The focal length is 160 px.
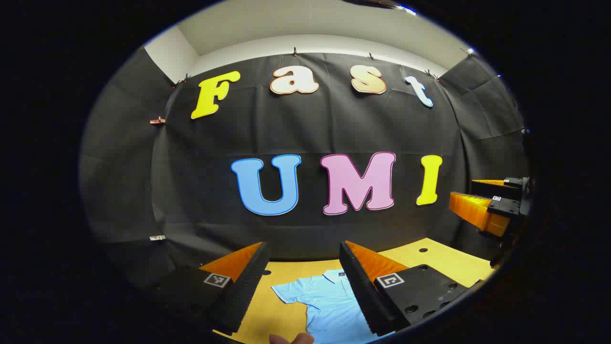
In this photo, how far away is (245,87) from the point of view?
627mm

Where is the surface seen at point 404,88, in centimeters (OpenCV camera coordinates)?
(61.6, -60.8, 64.3)

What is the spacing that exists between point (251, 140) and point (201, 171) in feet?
1.00

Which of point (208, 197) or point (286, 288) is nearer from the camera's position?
point (286, 288)

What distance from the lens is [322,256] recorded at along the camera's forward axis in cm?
68.3

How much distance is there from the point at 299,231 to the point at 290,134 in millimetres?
499

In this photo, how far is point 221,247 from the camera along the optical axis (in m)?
0.65

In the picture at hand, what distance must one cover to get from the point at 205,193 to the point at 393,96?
1142mm

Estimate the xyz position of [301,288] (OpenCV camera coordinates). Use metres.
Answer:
(-0.011, 0.541, 0.472)

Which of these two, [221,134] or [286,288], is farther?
[221,134]

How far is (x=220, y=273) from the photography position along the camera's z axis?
74 millimetres

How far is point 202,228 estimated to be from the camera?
620mm

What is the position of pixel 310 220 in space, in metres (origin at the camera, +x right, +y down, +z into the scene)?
(0.030, 0.230, 0.646)

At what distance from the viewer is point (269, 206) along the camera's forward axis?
632 millimetres

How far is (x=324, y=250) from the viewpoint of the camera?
0.67 m

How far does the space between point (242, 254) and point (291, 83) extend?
81.5 cm

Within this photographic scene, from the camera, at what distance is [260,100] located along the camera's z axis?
62.6 centimetres

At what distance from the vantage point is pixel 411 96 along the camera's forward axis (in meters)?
0.64

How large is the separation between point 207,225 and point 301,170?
575 mm

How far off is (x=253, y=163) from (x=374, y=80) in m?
0.85

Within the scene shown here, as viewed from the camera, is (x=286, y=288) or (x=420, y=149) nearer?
(x=286, y=288)
